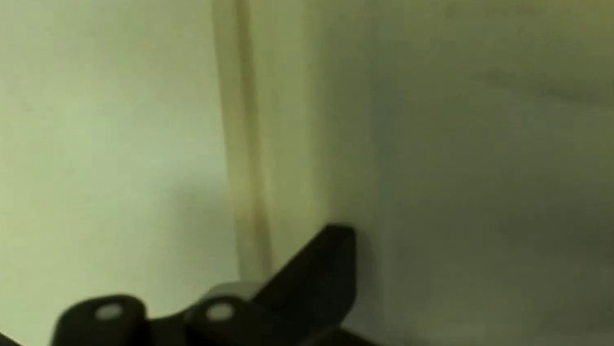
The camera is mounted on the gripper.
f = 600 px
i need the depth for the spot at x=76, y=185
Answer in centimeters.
About 22.3 centimeters.

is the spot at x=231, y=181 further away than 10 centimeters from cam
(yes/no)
Yes.

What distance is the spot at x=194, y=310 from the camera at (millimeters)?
About 114 millimeters.

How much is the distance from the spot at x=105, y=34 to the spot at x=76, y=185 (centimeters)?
About 5.5 centimeters.

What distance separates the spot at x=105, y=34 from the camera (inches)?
About 8.2 inches.

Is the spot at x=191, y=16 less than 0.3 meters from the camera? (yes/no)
Yes.

